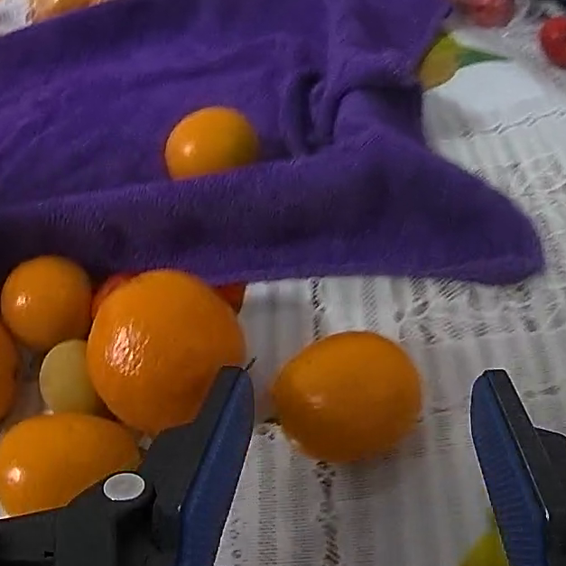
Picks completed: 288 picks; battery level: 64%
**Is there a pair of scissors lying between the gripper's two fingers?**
No, there isn't.

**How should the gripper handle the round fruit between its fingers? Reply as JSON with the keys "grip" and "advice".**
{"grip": "gentle", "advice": "Close both fingers evenly around its sides and lift slowly so it isn't bruised and doesn't roll away."}

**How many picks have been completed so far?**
288 picks

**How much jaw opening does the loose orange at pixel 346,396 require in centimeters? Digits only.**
3.5

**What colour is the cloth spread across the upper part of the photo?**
The cloth is purple.

